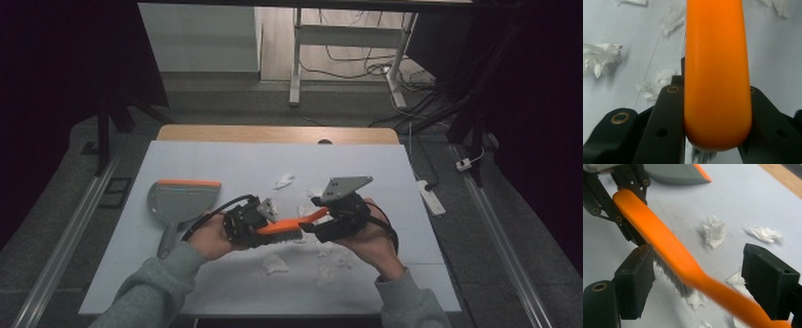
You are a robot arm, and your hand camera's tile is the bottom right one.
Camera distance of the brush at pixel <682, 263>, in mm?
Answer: Somewhere near 116 mm.
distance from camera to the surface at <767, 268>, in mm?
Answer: Maybe 79 mm.
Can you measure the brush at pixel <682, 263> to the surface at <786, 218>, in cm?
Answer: Just about 31.0 cm.
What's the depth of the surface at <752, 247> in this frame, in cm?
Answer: Roughly 9.6 cm from the viewpoint.
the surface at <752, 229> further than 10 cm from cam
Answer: Yes.
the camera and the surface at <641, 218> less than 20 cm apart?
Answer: Yes.
